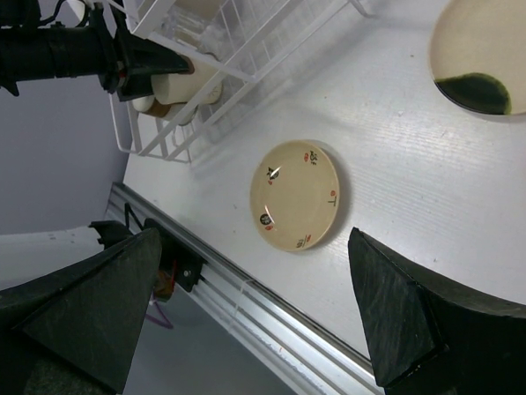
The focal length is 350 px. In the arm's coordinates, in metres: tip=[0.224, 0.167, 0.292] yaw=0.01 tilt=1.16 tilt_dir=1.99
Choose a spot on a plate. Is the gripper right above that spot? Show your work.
Plate: pixel (294, 189)
Spot straight below the gripper: (446, 236)
Gap right in the picture ≈ -0.192 m
Gap up in the picture ≈ 0.066 m
Picture right, in the arm's axes = (cos(yaw), sin(yaw)) = (cos(0.01), sin(0.01)) = (1.000, 0.010)
Picture up, in the arm's axes = (-sin(yaw), cos(yaw)) = (-0.010, 1.000)
Move = gap right × picture right + gap up × picture up = -0.192 × (1.000, 0.010) + 0.066 × (-0.010, 1.000) = (-0.193, 0.064) m
New position = tip + move = (0.224, 0.167) + (-0.193, 0.064) = (0.031, 0.231) m
Length of the move = √((-0.193)² + 0.064²) = 0.203 m
Lined up (within 0.02 m)? 0.203 ≥ 0.02, so no
